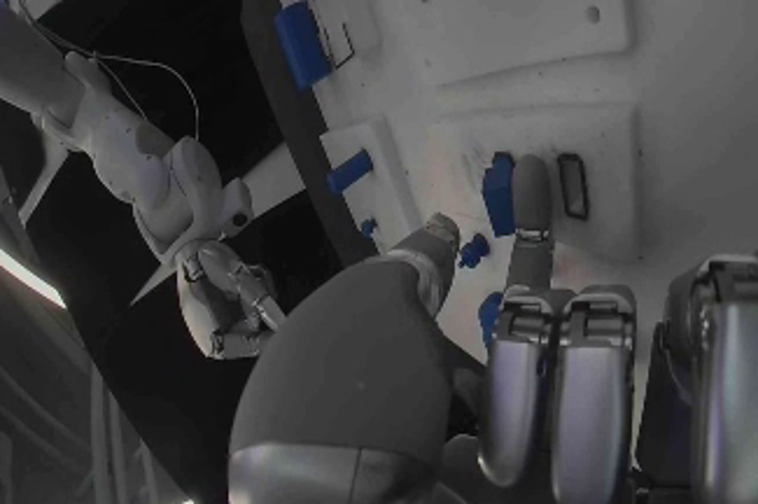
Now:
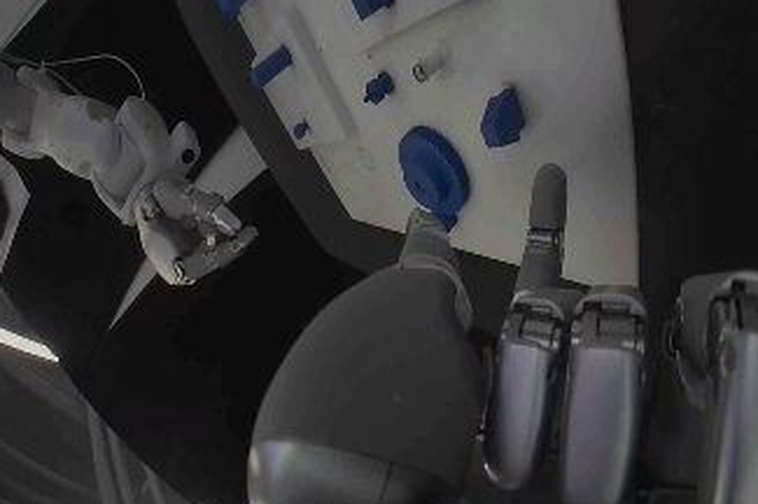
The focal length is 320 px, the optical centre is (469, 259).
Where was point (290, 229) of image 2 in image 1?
[321, 254]
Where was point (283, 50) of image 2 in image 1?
[364, 155]
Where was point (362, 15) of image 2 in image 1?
[487, 217]
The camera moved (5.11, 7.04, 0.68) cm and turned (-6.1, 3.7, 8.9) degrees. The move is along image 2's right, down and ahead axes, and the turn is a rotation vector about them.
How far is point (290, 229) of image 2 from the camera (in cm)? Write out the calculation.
Match in image 1: (321, 254)
Lens distortion: too large to triangulate
Estimated depth ~ 160.0 cm
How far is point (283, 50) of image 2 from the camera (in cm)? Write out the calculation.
Match in image 1: (364, 155)
Lens distortion: too large to triangulate
Estimated depth ~ 23.5 cm
